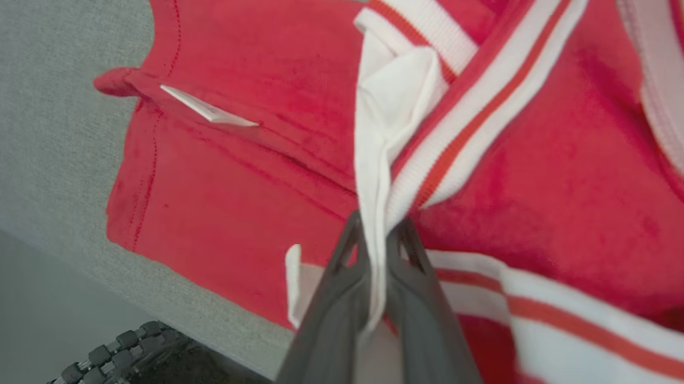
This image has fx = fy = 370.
**How much more depth does the point at [35, 163] have than the point at [260, 297]? In inches, please. Roughly is fine.**
2 inches.

**depth from camera for the point at [215, 212]
In inches, please. Roughly is fine.**
8 inches.

**Which sits in front relative to the camera, the point at [102, 242] or the point at [321, 244]?**
The point at [321, 244].

